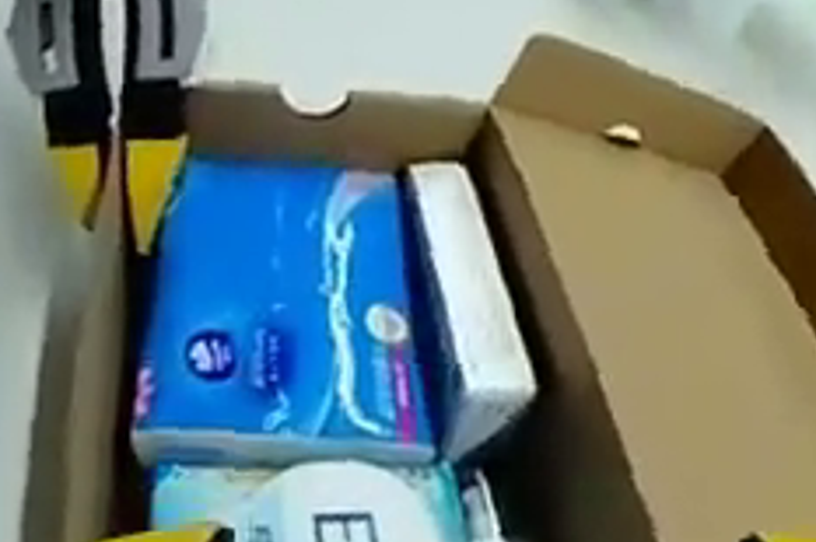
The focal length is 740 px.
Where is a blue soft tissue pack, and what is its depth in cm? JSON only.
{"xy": [281, 351], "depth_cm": 23.4}
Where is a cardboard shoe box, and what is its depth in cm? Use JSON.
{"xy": [740, 389], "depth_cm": 25.7}
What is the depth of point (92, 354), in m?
0.195
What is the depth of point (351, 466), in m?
0.207
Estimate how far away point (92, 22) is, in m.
0.244
